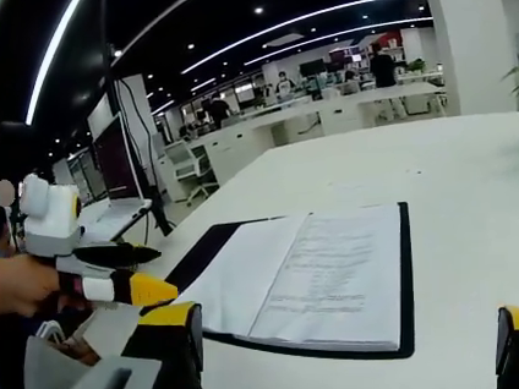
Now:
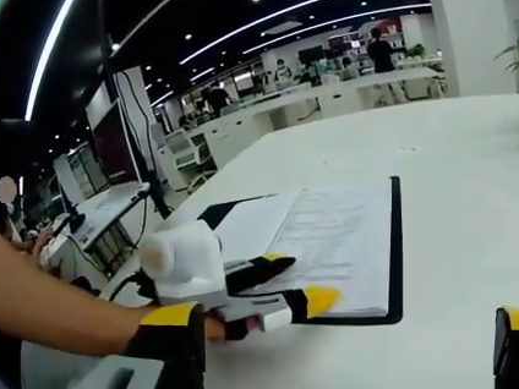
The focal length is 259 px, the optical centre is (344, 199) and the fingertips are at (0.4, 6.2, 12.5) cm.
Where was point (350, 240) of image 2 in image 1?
[360, 271]
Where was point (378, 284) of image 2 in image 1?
[390, 317]
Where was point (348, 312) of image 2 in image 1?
[358, 345]
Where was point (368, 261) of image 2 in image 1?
[379, 293]
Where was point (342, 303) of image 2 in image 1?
[352, 336]
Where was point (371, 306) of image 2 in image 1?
[382, 340]
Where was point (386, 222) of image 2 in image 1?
[395, 250]
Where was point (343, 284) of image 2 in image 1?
[353, 316]
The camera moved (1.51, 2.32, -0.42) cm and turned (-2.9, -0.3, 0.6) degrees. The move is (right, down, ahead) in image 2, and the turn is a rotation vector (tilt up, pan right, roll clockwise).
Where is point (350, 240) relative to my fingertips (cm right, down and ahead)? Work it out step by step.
In image 1: (360, 271)
Lens distortion: too large to triangulate
Estimated depth ≈ 35.0 cm
Right of the camera = (x − centre x) × depth / focal length = (350 − 344) × 35.0 / 259 = 0.8 cm
Down from the camera = (y − centre y) × depth / focal length = (240 − 199) × 35.0 / 259 = 5.5 cm
Offset = (right, down, depth) − fingertips = (0.8, 5.5, 35.0) − (0.4, 6.2, 12.5) = (0.4, -0.7, 22.5) cm
Between the fingers? no
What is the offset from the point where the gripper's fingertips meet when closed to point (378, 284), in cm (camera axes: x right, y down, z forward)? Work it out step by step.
In image 1: (390, 317)
Lens distortion: too large to triangulate
Estimated depth ≈ 27.3 cm
Right of the camera ≈ 3.8 cm
Down from the camera ≈ 9.4 cm
Offset = (right, down, depth) − fingertips = (3.8, 9.4, 27.3) − (0.4, 6.2, 12.5) = (3.4, 3.2, 14.8) cm
Between the fingers? no
